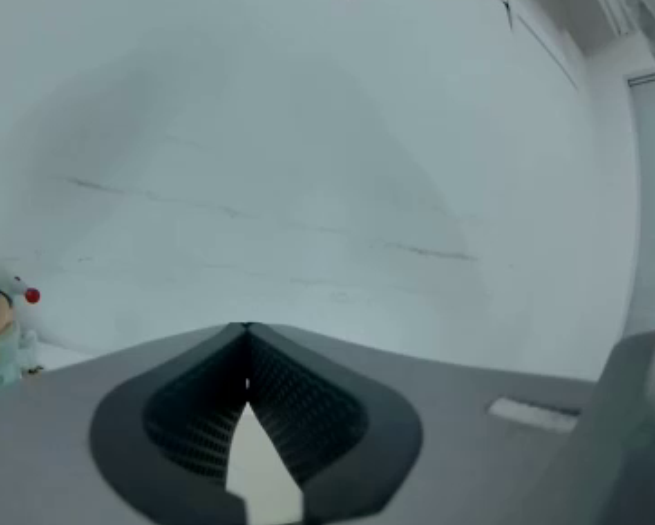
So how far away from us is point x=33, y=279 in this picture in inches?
11.7
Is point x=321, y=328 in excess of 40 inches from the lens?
no
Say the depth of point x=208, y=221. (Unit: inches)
16.9
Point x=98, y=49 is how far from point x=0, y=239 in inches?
15.0
